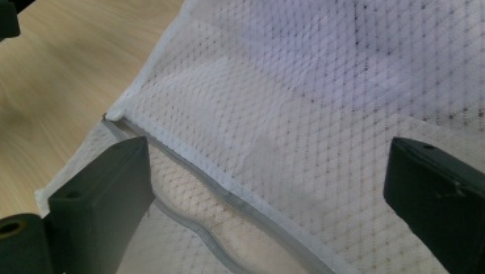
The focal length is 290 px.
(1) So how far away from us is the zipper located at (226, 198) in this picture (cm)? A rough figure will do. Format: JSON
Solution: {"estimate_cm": 17}
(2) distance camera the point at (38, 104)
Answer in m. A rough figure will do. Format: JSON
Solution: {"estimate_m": 0.28}
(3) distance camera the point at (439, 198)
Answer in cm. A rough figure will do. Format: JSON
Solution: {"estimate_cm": 7}
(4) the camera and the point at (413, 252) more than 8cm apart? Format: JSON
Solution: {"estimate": true}
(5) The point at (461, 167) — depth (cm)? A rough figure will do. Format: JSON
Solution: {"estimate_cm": 7}
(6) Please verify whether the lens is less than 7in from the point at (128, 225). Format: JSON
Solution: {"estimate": true}
